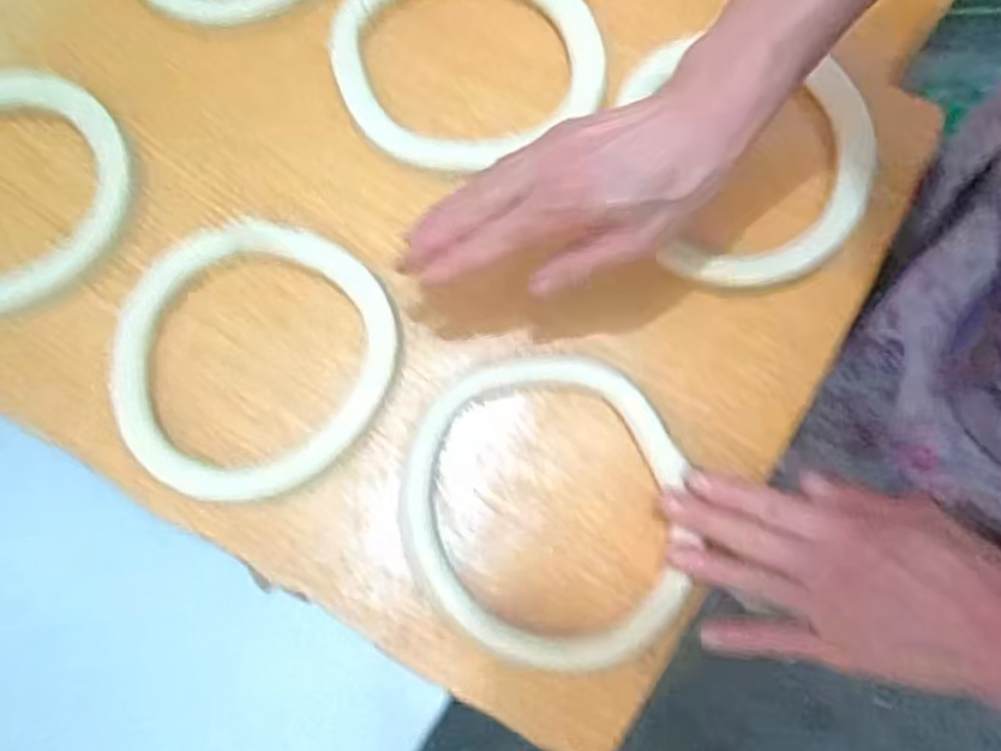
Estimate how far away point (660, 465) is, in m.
0.429
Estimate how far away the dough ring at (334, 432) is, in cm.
45.6
